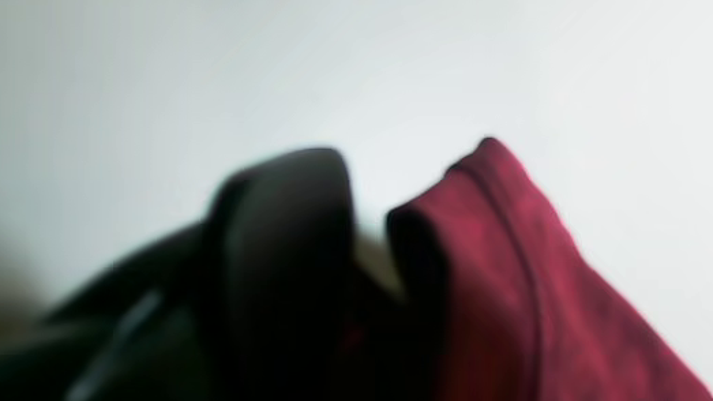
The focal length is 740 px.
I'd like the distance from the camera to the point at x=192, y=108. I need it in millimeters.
Around 171 millimeters.
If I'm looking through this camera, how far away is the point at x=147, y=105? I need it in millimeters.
Around 167 millimeters.
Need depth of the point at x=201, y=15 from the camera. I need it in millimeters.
Somewhere near 179 millimeters.
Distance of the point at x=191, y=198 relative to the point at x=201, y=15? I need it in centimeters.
Roughly 4.2 centimeters in a straight line.
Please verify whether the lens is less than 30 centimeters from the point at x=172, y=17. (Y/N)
Y.
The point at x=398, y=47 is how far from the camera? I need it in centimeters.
The camera is 20.6 centimeters from the point at x=398, y=47.
